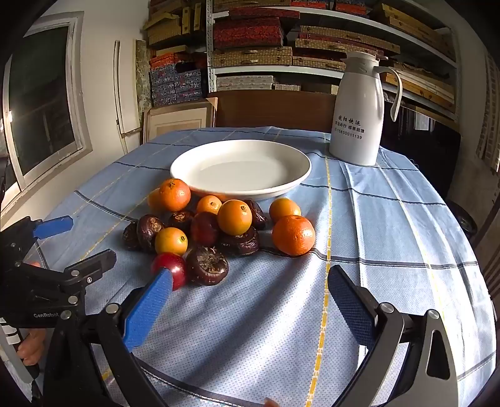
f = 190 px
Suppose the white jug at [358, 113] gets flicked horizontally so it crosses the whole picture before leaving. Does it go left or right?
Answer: left
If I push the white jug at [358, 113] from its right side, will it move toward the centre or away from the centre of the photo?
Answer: toward the centre
